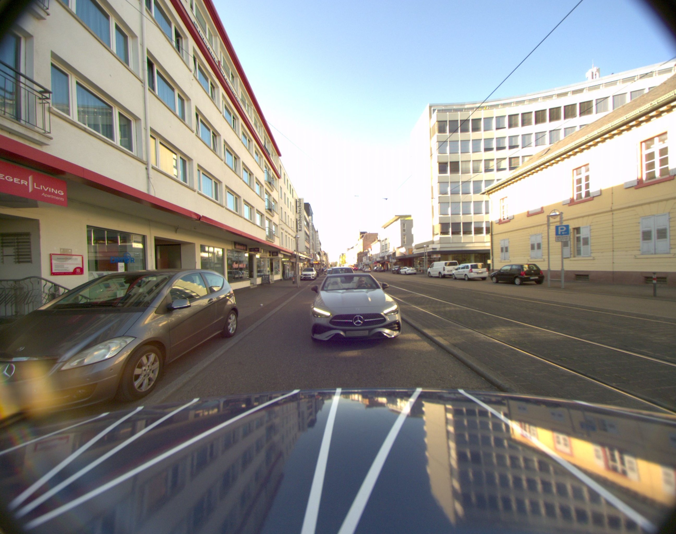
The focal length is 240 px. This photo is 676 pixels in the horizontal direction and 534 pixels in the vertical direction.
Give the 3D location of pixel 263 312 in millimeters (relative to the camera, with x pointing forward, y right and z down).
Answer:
(9164, -2924, 1651)

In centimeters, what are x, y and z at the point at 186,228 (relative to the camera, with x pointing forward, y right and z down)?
(956, -617, -165)

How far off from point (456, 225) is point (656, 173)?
2303 centimetres

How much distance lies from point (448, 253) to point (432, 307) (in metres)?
31.8

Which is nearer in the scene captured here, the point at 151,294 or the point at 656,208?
the point at 151,294

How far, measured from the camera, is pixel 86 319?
304cm

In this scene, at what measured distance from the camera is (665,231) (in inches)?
464

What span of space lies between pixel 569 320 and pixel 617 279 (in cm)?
1238

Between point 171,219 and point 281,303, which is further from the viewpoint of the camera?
point 281,303

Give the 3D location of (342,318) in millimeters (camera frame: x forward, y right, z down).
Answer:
(4345, 52, 897)

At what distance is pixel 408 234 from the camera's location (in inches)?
2264

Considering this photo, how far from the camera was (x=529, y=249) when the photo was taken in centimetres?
2005

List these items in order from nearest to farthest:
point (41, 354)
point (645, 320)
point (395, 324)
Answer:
1. point (41, 354)
2. point (395, 324)
3. point (645, 320)

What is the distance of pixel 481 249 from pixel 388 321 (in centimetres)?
3740

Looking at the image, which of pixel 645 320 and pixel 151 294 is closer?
pixel 151 294

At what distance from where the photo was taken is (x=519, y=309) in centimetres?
794

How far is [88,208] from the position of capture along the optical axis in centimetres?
617

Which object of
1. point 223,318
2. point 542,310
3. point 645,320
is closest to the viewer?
point 223,318

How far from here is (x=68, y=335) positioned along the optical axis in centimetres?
271

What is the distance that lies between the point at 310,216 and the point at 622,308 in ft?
216

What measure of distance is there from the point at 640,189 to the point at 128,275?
2424cm

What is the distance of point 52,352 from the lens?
2518mm

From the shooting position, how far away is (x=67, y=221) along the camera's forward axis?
230 inches
